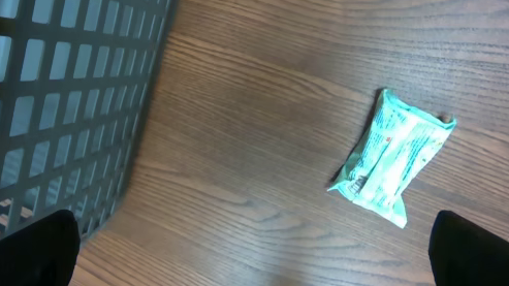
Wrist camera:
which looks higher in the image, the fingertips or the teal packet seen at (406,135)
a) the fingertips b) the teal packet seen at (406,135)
b

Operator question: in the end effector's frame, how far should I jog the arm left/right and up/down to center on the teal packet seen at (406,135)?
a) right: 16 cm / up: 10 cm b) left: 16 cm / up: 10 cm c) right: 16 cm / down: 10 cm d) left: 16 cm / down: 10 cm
c

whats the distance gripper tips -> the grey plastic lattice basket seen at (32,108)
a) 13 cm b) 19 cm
b

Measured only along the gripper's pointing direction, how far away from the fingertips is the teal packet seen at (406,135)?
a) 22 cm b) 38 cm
a

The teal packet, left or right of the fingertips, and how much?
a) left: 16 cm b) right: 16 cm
b

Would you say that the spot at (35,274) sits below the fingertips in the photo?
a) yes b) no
a

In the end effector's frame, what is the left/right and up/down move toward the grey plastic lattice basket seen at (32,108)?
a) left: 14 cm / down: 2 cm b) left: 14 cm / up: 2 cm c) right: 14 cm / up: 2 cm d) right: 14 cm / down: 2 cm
a

